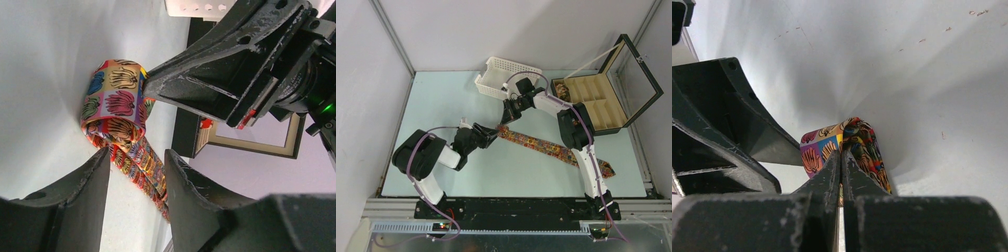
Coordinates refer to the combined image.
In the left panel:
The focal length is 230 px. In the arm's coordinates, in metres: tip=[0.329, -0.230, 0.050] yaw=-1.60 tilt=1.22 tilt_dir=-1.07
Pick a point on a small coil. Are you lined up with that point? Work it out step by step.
Small coil: pixel (117, 103)
Spot straight below the gripper: (77, 141)
Gap right in the image ≈ 0.001 m
Gap up in the image ≈ 0.032 m
Image right, in the arm's axes = (cos(yaw), sin(yaw)) = (cos(-1.60), sin(-1.60)) = (-0.029, -1.000)
Image up, in the arm's axes = (-sin(yaw), cos(yaw)) = (1.000, -0.029)
Move = gap right × image right + gap up × image up = 0.001 × (-0.029, -1.000) + 0.032 × (1.000, -0.029) = (0.032, -0.002) m
Goal = tip + move = (0.329, -0.230) + (0.032, -0.002) = (0.361, -0.232) m
Distance to move = √(0.032² + (-0.002)²) = 0.032 m
Lined up (within 0.02 m)? 0.032 ≥ 0.02, so no
